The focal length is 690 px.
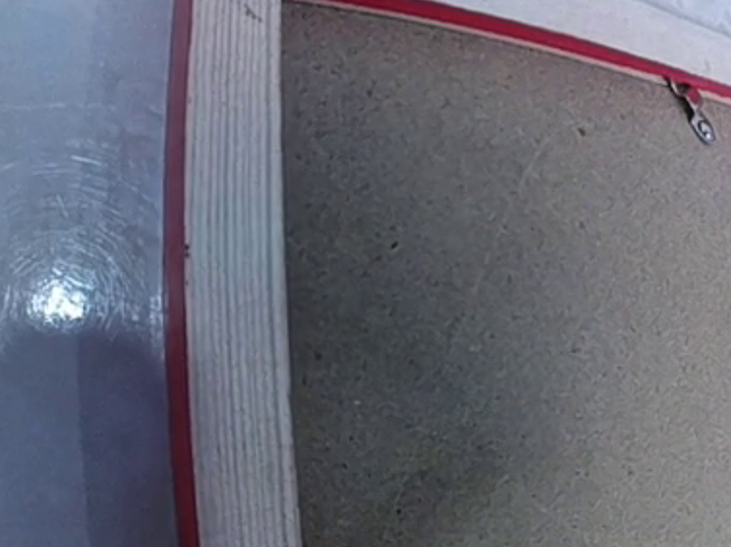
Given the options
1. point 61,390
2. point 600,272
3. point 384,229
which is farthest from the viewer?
point 600,272

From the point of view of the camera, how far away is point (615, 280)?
14.3cm

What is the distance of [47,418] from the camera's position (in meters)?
0.099

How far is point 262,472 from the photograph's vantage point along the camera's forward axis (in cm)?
10.1

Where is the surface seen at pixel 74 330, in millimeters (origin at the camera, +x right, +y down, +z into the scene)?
(-46, 9, 103)

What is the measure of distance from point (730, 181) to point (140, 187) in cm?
14.8

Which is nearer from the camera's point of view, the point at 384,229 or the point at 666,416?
the point at 384,229

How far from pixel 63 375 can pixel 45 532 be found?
25 mm

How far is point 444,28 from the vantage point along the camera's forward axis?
0.134m

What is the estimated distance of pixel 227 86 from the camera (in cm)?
10.8

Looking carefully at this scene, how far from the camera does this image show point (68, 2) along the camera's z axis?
109 millimetres

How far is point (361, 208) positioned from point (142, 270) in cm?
3.9

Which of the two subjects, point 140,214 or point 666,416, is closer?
point 140,214

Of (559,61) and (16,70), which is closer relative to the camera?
(16,70)

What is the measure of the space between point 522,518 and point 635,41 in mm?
116

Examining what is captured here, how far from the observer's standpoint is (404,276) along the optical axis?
122 millimetres

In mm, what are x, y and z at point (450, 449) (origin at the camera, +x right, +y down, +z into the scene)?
(15, 32, 120)

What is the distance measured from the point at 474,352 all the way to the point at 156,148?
68mm

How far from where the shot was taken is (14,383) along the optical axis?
9.7cm

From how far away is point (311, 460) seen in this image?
109 millimetres

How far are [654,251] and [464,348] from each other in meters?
0.058

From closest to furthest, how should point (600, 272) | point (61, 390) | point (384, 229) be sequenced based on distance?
point (61, 390) < point (384, 229) < point (600, 272)

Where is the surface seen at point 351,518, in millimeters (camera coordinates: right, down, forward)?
(-3, 41, 110)
